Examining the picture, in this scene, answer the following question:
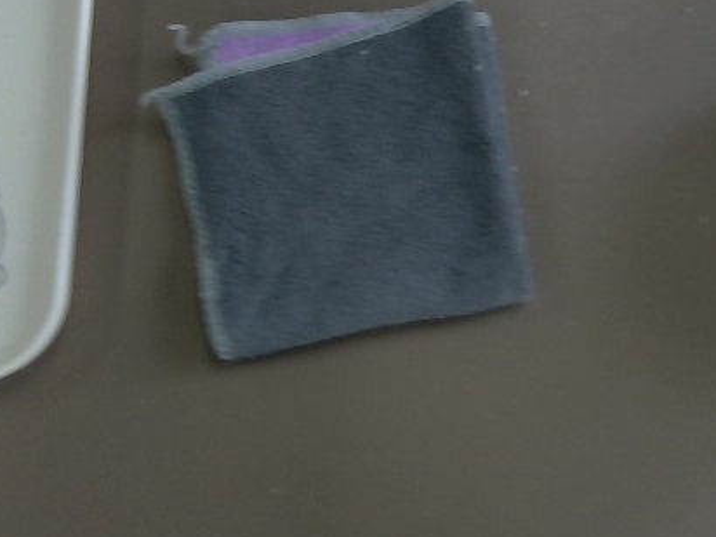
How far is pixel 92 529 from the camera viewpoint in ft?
1.034

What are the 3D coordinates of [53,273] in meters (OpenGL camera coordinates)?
(-0.119, -0.002, -0.323)

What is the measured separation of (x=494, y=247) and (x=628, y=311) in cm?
5.9

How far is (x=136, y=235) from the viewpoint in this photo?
1.061ft

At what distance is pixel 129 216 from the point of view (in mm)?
324

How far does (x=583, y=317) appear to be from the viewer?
0.309 metres

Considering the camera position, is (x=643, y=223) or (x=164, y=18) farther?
(x=164, y=18)

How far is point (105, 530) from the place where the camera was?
31.5 centimetres

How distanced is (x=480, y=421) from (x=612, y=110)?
0.134m

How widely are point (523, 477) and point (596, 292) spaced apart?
0.076 meters

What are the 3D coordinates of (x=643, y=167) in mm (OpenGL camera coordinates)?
(113, 40, -311)

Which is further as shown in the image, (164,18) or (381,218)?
(164,18)

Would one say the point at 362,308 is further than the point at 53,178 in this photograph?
No

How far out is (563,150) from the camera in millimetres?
314

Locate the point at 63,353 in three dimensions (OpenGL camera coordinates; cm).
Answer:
(-11.4, -3.3, -32.2)

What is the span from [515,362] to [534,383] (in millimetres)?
11

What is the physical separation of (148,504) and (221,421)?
41mm

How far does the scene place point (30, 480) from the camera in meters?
0.318

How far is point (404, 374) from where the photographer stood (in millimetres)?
312

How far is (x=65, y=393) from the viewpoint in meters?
0.320

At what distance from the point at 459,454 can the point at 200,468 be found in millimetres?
99
